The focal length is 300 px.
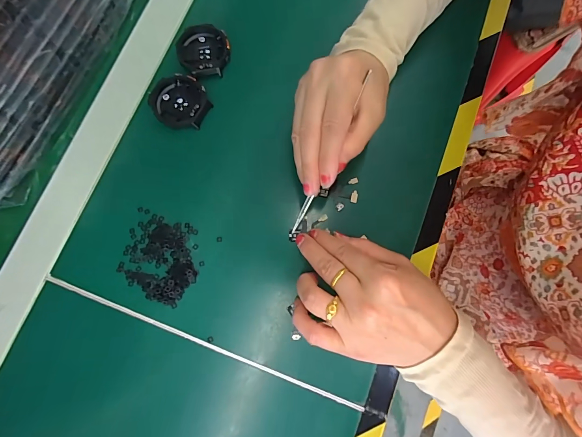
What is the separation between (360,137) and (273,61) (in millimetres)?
277

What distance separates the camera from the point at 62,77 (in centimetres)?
27.7

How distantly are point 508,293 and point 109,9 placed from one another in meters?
0.514

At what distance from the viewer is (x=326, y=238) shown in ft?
0.806

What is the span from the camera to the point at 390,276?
0.200 m

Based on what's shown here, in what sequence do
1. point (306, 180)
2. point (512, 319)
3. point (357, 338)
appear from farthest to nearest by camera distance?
point (512, 319), point (306, 180), point (357, 338)

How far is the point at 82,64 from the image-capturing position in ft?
0.937

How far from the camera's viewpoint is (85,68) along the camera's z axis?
0.947 ft

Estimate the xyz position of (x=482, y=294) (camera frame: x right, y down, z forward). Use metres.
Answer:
(0.237, 0.094, 0.371)

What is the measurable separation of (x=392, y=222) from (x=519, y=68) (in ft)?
2.720

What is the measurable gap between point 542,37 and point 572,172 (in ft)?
2.258

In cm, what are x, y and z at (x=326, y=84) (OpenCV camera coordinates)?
(2.4, -9.2, 20.8)

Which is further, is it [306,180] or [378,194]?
[378,194]

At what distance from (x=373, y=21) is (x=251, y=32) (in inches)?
8.03

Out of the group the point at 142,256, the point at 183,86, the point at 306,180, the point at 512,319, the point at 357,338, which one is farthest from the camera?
the point at 512,319

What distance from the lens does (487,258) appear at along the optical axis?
0.364 m

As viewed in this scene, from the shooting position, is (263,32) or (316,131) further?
(263,32)

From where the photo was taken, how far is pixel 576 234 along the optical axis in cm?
20.8

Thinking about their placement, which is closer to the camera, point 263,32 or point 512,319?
point 512,319

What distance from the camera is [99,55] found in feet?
0.967

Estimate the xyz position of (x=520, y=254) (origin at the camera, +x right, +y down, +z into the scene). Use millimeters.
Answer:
(181, 29, 237)

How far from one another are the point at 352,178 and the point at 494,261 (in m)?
0.221

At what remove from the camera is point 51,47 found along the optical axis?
0.254m
